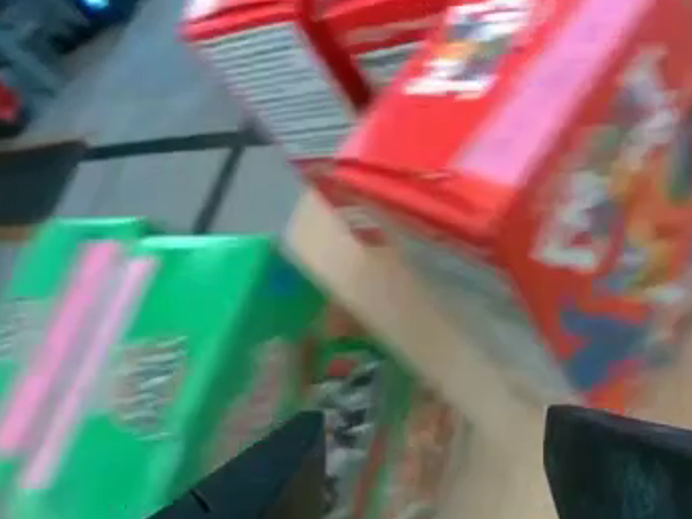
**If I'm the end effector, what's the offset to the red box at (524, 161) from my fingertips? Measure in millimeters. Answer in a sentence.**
Move the gripper 16 mm right, 43 mm up and 21 mm forward.

